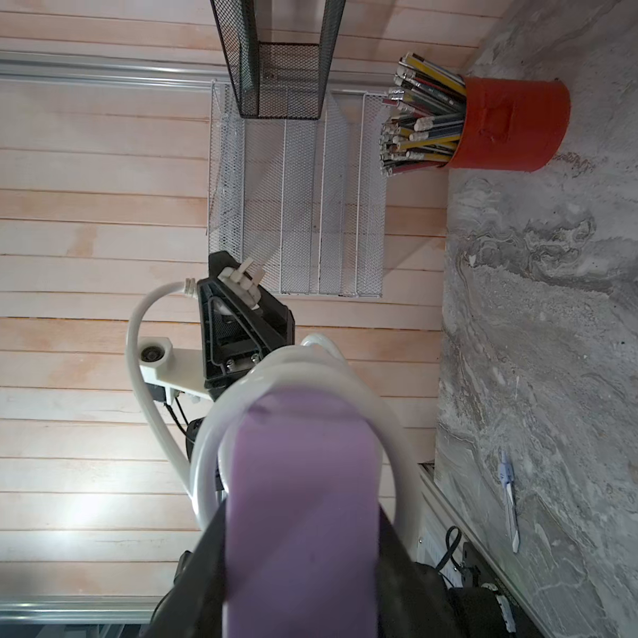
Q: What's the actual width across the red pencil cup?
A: 113 millimeters
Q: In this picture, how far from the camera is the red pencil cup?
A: 382 millimeters
